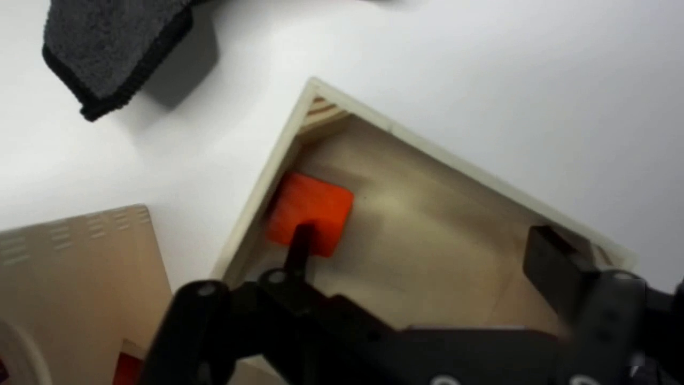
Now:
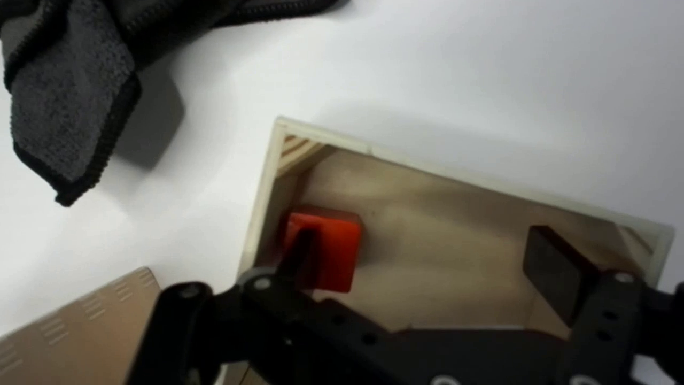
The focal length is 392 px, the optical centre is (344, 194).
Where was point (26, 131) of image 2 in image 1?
[62, 37]
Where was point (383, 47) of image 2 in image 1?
[423, 44]
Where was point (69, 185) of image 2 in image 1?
[96, 101]
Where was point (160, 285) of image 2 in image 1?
[154, 225]
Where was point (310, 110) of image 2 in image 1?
[342, 87]
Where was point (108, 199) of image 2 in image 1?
[119, 129]
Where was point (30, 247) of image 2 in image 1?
[26, 159]
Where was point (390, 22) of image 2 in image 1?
[435, 22]
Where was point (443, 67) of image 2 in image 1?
[473, 76]
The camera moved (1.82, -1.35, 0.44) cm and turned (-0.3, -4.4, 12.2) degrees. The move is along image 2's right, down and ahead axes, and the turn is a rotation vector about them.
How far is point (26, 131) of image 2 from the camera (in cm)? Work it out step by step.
Same point in image 1: (62, 37)
Lens distortion: small
Without the rotation = (62, 37) rotated by (0.3, 4.4, -12.2) degrees = (80, 100)
Shift in x = 80 - 26 = 54 px
Pixels from centre = 80 - 344 = -264 px
Depth = (focal length * move right - pixels from centre * move ahead) / shift = (392 * 1.82 - (-264) * 0.44) / 54 = (713.44 - (-116.16)) / 54 = 829.6 / 54 = 15.4 cm
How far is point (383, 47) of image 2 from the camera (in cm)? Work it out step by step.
Same point in image 1: (423, 44)
Lens distortion: small
Without the rotation = (423, 44) rotated by (0.3, 4.4, -12.2) degrees = (420, 23)
Shift in x = 420 - 383 = 37 px
Pixels from centre = 420 - 344 = 76 px
Depth = (focal length * move right - pixels from centre * move ahead) / shift = (392 * 1.82 - 76 * 0.44) / 37 = (713.44 - 33.44) / 37 = 680 / 37 = 18.4 cm
